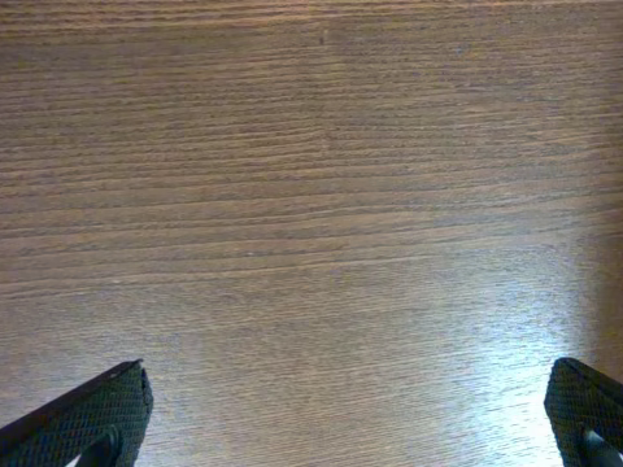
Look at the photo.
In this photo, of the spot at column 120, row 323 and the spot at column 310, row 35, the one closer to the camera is the spot at column 310, row 35.
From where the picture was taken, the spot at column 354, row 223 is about 18.8 centimeters away.
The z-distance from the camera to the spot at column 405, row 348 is 20.3 centimeters.
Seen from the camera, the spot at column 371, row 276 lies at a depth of 19.4 centimeters.
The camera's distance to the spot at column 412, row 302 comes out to 19.7 centimeters.
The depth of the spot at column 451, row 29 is 16.9 centimeters.
